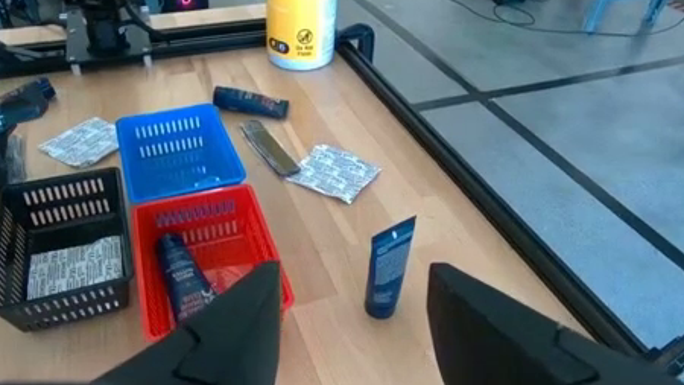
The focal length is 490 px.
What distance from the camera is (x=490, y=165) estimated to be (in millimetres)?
2052

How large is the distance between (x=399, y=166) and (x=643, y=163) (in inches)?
77.16

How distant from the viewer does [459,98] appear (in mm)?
2469

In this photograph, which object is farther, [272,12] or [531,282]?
[272,12]

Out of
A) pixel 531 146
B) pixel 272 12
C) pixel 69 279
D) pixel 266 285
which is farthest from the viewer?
pixel 531 146

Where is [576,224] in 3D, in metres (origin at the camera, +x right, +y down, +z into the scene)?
(0.838, 0.115, 1.814)

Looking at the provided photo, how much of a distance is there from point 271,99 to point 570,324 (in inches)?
17.89

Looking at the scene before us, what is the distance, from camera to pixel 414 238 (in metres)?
0.52

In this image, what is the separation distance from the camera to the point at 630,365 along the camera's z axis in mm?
67

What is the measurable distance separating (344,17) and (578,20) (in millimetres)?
1574

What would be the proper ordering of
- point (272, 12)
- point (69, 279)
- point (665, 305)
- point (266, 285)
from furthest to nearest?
point (665, 305) → point (272, 12) → point (69, 279) → point (266, 285)

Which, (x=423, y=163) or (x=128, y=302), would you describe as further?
(x=423, y=163)

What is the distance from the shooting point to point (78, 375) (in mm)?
373

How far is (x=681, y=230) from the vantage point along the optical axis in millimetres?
1845

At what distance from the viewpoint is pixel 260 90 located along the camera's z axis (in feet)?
2.39

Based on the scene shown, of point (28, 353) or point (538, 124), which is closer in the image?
point (28, 353)

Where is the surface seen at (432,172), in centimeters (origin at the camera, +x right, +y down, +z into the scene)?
(10.9, -2.4, 61.0)

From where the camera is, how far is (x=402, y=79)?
257.0cm

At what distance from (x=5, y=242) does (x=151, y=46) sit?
462mm

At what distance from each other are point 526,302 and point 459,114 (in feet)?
6.48

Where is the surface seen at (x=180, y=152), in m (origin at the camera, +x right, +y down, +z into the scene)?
(-0.197, -0.048, 0.588)

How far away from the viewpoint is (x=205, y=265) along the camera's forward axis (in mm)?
476

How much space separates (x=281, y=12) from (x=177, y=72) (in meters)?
0.19
